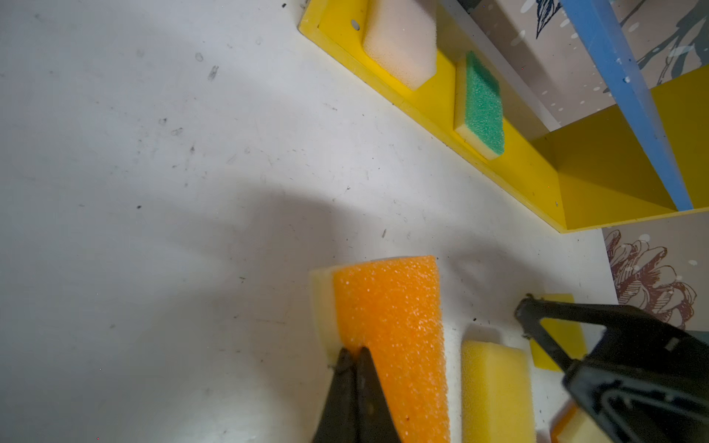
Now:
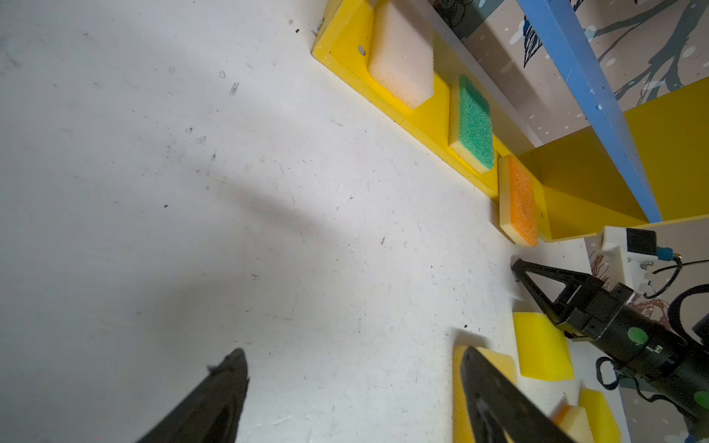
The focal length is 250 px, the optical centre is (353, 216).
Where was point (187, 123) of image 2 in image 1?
[160, 113]
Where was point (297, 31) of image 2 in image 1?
[283, 6]
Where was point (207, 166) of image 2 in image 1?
[185, 160]
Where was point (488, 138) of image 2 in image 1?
[498, 121]
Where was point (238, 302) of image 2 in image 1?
[224, 307]
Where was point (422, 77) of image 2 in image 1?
[424, 54]
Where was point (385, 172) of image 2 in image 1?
[385, 159]
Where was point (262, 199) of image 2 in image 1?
[249, 194]
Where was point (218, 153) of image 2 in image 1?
[196, 146]
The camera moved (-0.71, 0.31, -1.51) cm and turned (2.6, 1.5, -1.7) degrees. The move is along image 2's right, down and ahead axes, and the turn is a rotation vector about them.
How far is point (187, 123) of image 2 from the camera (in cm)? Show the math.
In image 1: (160, 113)
Lens distortion: small, but non-square pixels can throw off triangulation
Depth ≈ 15.1 cm
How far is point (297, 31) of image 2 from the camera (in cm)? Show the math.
In image 1: (283, 6)
Lens distortion: small, but non-square pixels can throw off triangulation
Depth ≈ 22.4 cm
